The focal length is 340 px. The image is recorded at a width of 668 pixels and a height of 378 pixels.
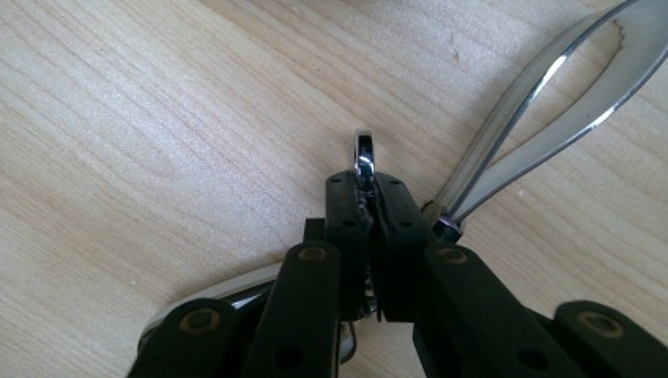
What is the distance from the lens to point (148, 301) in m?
0.116

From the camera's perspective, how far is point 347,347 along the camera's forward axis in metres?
0.115

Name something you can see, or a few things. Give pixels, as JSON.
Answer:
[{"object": "thin shiny metal ring", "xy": [363, 150]}]

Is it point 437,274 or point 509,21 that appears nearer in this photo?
point 437,274

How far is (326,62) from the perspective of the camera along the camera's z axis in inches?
3.93

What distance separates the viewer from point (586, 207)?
108 millimetres

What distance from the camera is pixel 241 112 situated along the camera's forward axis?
0.338 ft

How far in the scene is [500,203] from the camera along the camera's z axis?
0.108 metres

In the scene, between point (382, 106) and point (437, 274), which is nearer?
point (437, 274)

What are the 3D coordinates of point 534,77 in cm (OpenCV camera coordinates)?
(5.9, -3.2, 9.9)

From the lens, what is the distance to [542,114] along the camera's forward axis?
4.03 inches

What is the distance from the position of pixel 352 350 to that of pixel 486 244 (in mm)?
57

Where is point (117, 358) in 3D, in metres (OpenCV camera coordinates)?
(-0.077, 0.060, 0.121)

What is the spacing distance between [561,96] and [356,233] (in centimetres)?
7.8

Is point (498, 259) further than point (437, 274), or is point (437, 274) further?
point (498, 259)

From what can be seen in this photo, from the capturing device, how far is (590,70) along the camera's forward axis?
0.100 meters

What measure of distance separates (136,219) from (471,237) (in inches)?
4.28

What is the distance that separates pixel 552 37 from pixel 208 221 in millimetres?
117
